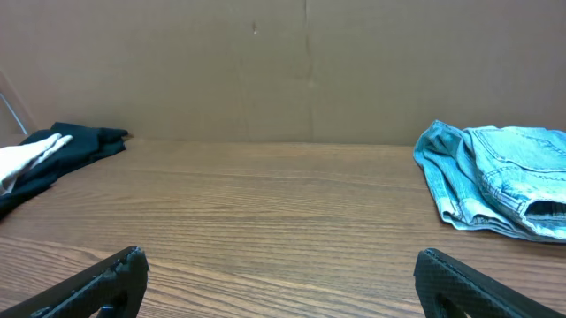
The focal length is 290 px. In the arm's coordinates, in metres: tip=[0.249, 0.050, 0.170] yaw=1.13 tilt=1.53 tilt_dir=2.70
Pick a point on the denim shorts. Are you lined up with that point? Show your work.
Denim shorts: at (493, 168)
Going straight down, the gripper lands: below the image
Error right in the image ~ 0.274 m
Error up in the image ~ 0.265 m
Image right, in the arm's axes = (cos(yaw), sin(yaw)) = (cos(1.13), sin(1.13)) = (0.427, 0.904)
Image up, in the arm's axes = (-sin(yaw), cos(yaw)) = (-0.904, 0.427)
Move = error right * image right + error up * image up = 0.274 * (0.427, 0.904) + 0.265 * (-0.904, 0.427) = (-0.123, 0.361) m
Goal = tip + move = (0.249, 0.050) + (-0.123, 0.361) = (0.126, 0.411) m
Length of the move = sqrt((-0.123)**2 + 0.361**2) = 0.381 m
Lined up (within 0.02 m)? 0.381 >= 0.02, so no
